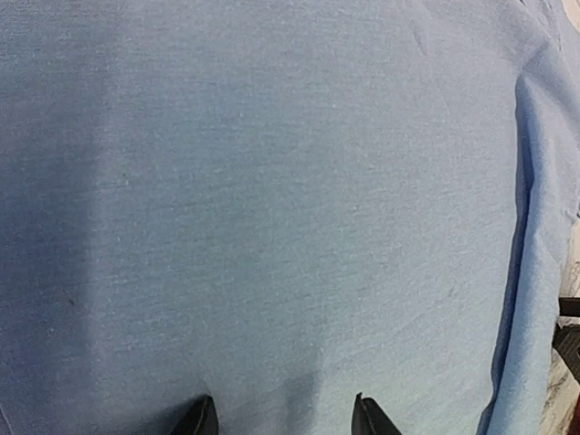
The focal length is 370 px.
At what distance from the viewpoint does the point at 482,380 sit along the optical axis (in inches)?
6.72

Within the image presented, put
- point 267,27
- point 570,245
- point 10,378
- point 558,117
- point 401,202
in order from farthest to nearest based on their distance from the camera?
point 570,245 > point 558,117 > point 401,202 > point 267,27 > point 10,378

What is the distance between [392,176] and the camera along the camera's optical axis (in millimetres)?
124

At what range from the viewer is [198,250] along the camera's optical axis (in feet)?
0.293

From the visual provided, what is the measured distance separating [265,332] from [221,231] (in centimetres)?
3.1

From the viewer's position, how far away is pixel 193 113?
8.7 cm

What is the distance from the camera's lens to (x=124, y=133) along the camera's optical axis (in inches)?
3.10

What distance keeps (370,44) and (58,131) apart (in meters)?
0.101

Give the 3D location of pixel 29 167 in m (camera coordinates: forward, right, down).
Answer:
(0.067, -0.057, -0.011)

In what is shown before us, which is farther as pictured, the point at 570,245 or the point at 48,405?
the point at 570,245

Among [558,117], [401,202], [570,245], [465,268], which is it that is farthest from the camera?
[570,245]

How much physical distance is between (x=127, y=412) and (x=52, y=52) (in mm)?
90

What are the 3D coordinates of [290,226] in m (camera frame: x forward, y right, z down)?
(0.103, 0.000, 0.003)

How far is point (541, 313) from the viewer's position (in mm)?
176

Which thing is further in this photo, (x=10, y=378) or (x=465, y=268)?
(x=465, y=268)

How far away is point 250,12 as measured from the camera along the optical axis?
0.094 meters

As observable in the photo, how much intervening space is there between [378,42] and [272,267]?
8.6 centimetres

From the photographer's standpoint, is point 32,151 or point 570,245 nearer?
point 32,151

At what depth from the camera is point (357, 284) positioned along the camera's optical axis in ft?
0.385

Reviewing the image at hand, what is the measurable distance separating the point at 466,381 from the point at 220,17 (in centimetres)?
18.9

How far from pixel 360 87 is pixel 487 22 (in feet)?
0.365

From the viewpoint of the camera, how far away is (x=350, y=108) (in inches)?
4.46

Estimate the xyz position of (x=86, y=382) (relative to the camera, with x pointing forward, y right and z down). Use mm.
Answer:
(75, -49, 40)
